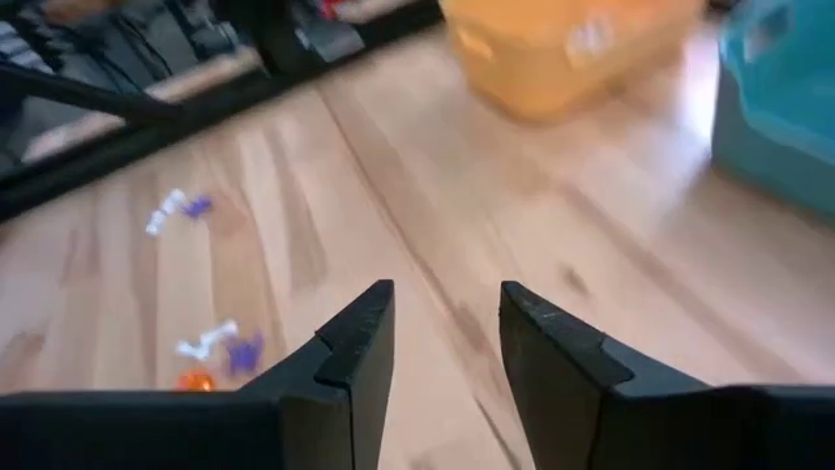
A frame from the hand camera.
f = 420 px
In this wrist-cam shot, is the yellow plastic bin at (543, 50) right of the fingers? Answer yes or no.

yes

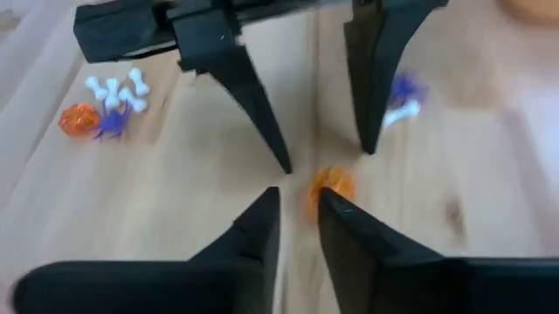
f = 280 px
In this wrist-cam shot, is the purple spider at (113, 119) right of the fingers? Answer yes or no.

no

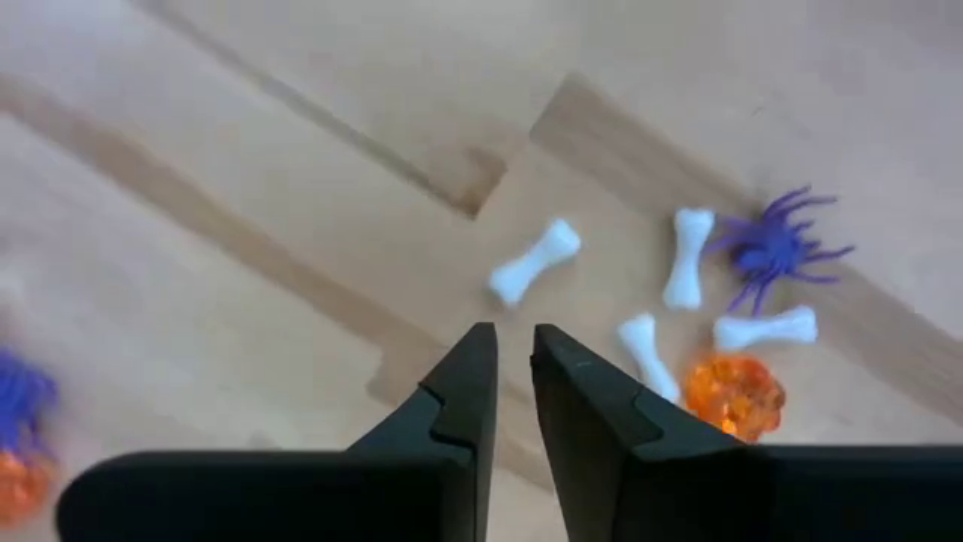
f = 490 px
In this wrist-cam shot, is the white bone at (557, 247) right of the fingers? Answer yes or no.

yes

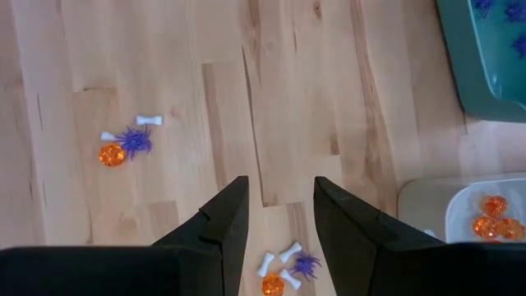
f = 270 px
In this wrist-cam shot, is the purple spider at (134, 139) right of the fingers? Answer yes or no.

no

